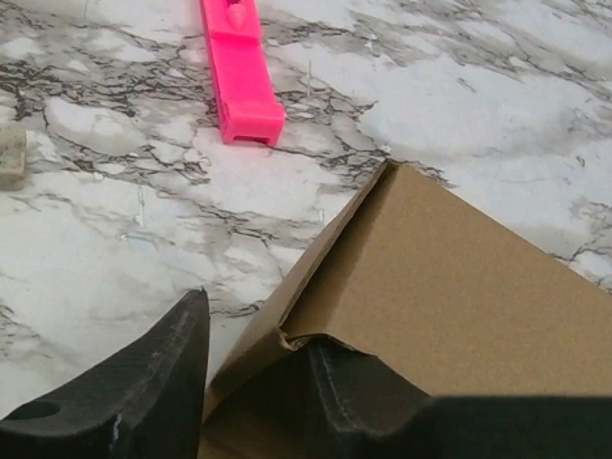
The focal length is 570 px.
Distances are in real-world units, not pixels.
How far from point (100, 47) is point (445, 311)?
0.20 meters

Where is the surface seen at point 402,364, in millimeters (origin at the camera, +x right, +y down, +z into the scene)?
(17, 25, 104)

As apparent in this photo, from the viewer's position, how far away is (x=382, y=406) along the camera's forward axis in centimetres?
7.7

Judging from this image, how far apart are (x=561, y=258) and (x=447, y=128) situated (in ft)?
0.28

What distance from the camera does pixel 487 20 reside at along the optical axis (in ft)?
1.25

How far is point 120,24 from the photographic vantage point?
0.830ft

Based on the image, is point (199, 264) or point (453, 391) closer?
point (453, 391)

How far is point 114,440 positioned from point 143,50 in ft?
0.73

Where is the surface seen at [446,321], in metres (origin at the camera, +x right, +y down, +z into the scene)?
(0.027, 0.018, 0.111)

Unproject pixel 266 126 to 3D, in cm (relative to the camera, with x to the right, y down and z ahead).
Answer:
(-1.7, -4.3, 23.6)

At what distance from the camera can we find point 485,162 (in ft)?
0.98

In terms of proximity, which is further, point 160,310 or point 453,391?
point 160,310

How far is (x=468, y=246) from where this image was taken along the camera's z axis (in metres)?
0.12

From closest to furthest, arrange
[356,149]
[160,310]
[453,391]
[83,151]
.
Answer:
[453,391] → [160,310] → [83,151] → [356,149]

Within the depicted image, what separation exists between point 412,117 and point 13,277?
0.670 ft

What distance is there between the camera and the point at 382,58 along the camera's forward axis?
1.029 ft

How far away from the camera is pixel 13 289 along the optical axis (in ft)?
0.57

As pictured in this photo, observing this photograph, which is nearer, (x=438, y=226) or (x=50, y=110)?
(x=438, y=226)

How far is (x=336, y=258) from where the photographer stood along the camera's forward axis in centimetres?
11.9

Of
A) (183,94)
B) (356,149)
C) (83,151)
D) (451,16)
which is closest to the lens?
(83,151)

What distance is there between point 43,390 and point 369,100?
0.20 meters

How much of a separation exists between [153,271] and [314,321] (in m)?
0.10

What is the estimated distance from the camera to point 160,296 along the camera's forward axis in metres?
0.19
